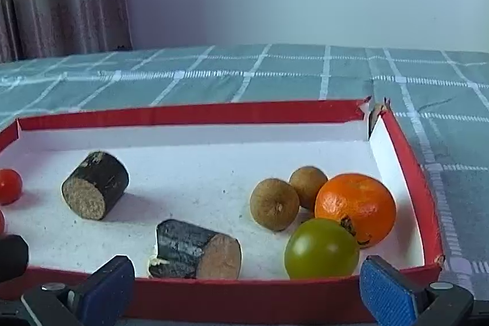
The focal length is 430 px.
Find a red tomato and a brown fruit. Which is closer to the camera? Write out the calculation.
Red tomato: pixel (5, 187), depth: about 28.4 cm
Brown fruit: pixel (273, 201), depth: about 25.0 cm
Comparison: 25.0 < 28.4
Closer: brown fruit
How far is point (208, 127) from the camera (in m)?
0.35
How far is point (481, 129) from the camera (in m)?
0.36
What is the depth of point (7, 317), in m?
0.08
